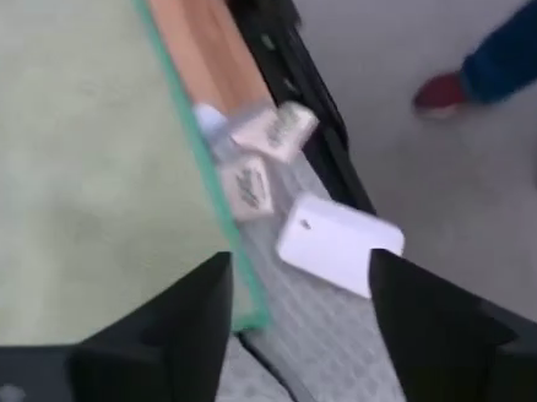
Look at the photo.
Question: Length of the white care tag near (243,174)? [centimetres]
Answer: 3.0

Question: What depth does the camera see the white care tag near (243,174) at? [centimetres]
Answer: 19.6

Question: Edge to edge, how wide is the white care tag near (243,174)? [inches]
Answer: 0.8

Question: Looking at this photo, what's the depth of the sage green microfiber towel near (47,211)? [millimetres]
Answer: 193

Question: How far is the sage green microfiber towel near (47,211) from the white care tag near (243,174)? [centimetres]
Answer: 9.7

